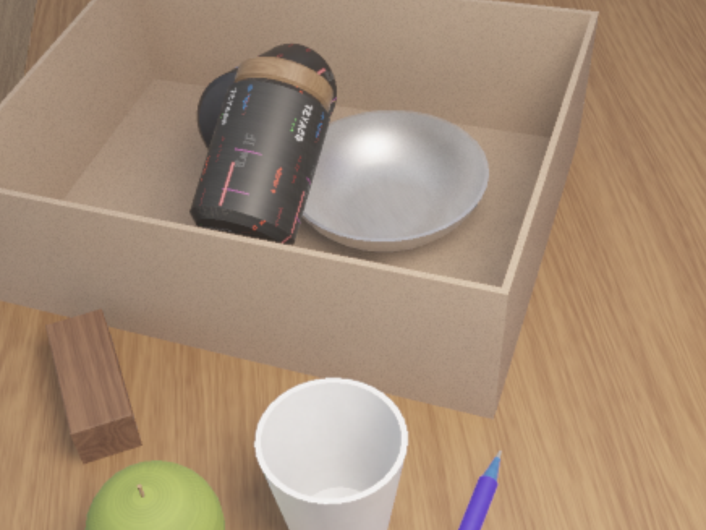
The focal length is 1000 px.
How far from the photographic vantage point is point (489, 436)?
0.653 meters

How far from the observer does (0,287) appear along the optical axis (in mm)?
745

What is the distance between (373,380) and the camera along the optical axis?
675mm

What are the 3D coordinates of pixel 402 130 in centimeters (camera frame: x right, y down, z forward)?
(4.0, -10.9, 83.3)

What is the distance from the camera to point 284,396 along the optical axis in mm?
563

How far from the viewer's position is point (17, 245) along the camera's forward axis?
0.699m

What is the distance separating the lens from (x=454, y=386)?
0.651m

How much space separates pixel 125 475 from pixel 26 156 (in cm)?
32.5

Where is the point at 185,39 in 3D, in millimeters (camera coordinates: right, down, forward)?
(-152, -204, 910)

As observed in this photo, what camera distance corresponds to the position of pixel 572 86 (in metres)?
0.713

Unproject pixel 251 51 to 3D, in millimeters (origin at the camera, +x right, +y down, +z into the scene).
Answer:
(-90, -189, 895)

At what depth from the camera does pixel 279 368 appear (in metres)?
0.700

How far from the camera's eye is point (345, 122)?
826 millimetres
